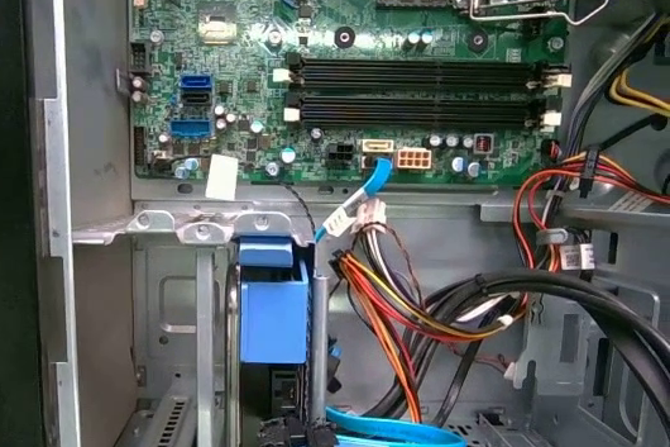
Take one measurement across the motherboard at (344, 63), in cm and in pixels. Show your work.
Actual span ≈ 23.8 cm
Edges: (129, 62), (563, 66)
Span in pixels = √((563 − 129)² + (66 − 62)²) = 434 px
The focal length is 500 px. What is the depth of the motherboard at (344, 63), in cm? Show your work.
Distance = focal length × actual span / span in pixels = 500 × 23.8 / 434 = 27.4 cm
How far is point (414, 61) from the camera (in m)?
0.277
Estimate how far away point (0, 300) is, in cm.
14.0
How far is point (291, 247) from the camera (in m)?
0.152
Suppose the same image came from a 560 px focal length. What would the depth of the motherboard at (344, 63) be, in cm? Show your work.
Distance = focal length × actual span / span in pixels = 560 × 23.8 / 434 = 30.7 cm
